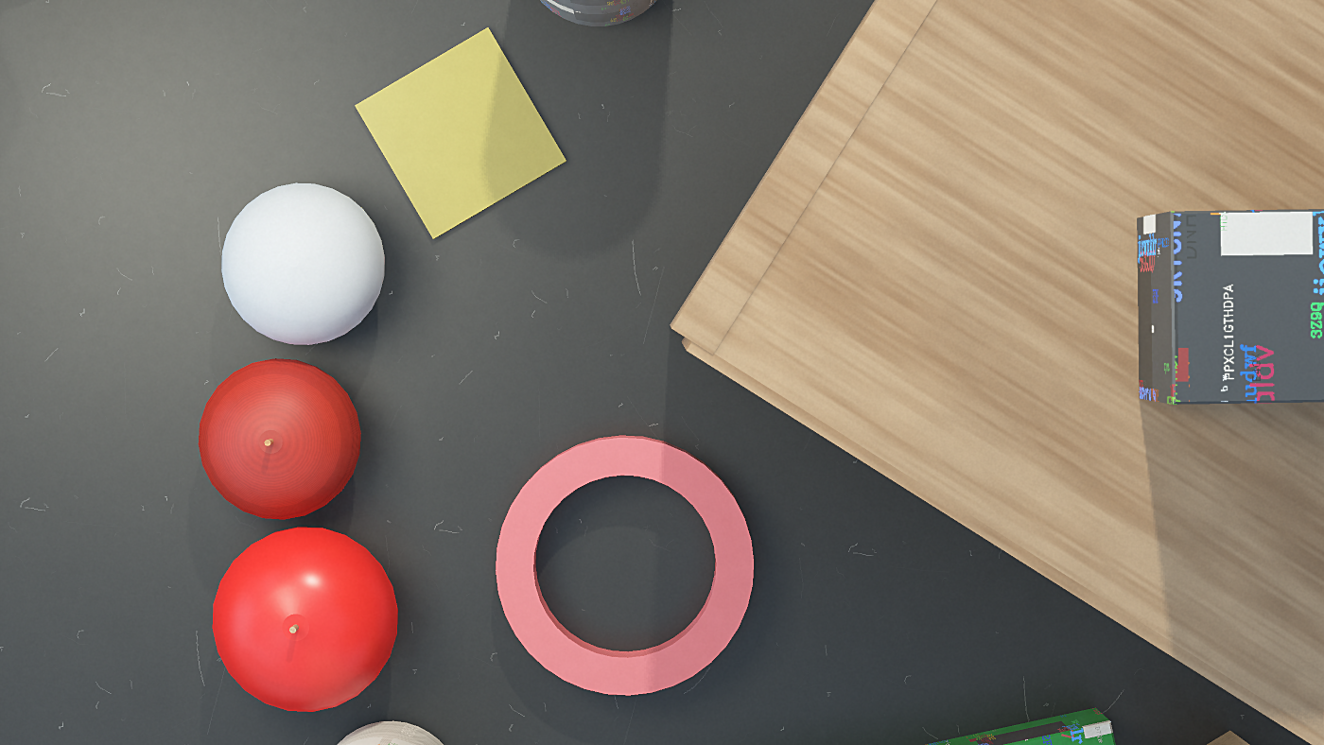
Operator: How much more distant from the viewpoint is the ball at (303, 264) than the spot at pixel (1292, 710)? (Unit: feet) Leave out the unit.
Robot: 0.8
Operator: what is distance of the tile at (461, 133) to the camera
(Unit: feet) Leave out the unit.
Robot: 4.4
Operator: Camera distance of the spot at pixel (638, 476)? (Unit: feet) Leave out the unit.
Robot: 4.3
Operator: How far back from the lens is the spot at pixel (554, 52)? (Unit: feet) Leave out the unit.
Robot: 4.4
